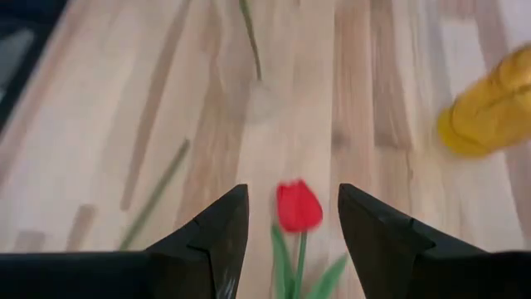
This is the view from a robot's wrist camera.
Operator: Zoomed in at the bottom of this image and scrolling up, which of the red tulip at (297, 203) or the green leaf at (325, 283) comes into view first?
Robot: The green leaf
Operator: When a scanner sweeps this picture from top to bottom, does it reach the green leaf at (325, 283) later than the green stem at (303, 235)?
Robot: Yes
